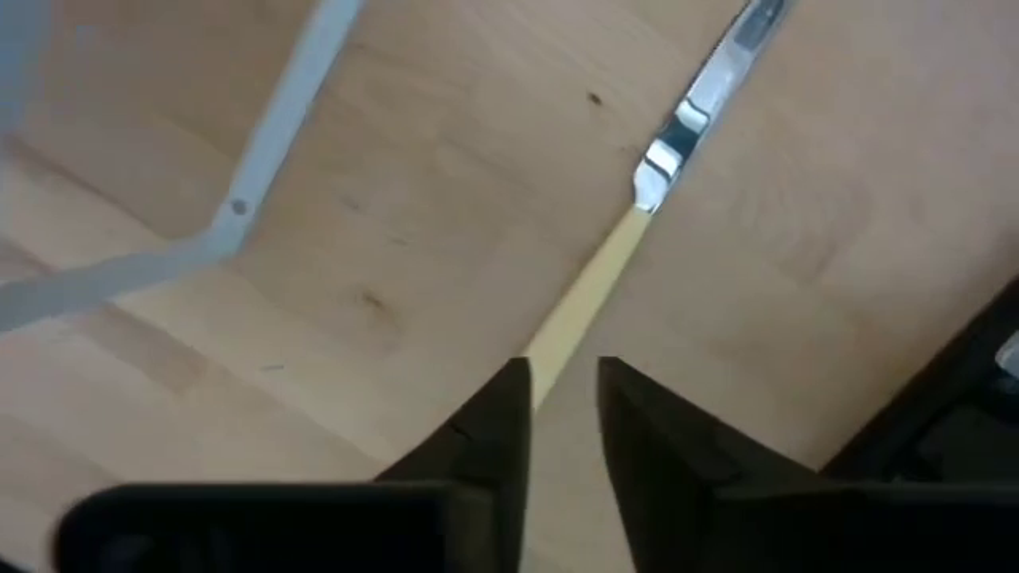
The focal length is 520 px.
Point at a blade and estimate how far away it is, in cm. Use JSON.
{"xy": [726, 69], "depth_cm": 20.8}
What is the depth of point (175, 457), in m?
0.272
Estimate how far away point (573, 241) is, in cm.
23.1
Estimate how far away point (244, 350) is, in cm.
25.3
